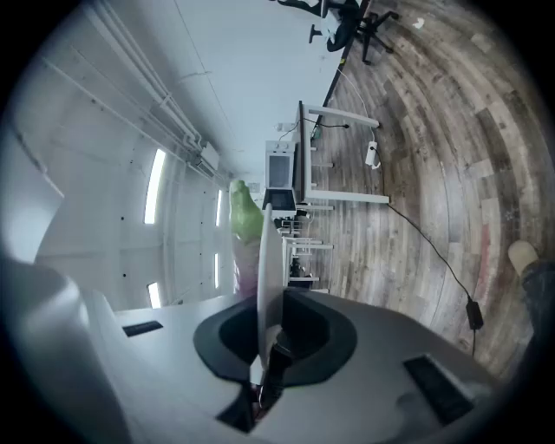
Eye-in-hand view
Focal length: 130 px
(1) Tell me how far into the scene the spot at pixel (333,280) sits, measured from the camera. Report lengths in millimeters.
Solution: 1837 millimeters
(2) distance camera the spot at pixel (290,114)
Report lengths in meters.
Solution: 2.310 meters
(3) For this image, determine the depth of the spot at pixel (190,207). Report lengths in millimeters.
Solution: 3414 millimeters
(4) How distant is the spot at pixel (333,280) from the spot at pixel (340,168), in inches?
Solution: 66.7 inches
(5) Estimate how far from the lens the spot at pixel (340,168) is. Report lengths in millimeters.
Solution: 1752 millimeters
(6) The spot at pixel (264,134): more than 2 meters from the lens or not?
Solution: yes
